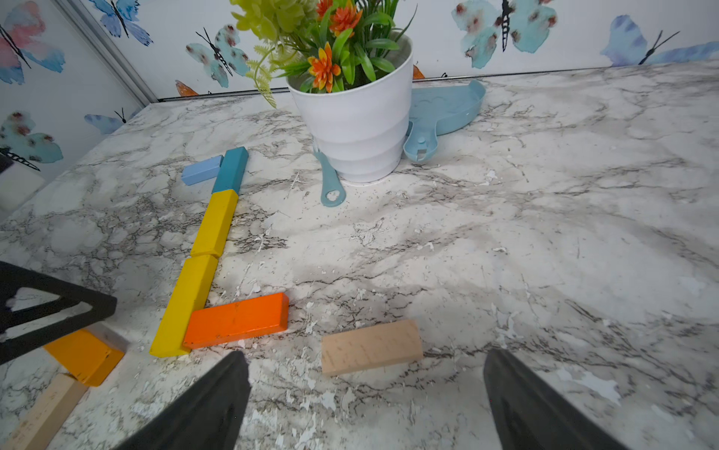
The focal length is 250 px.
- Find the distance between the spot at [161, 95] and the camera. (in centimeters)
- Estimated at 64.5 cm.
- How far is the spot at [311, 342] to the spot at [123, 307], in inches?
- Around 8.7 in.
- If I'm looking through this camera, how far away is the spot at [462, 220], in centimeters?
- 25.4 cm from the camera.
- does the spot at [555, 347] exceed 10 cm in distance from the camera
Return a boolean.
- true
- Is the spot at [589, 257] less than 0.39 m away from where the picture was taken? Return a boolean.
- true
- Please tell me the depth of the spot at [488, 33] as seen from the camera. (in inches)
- 15.7 in.
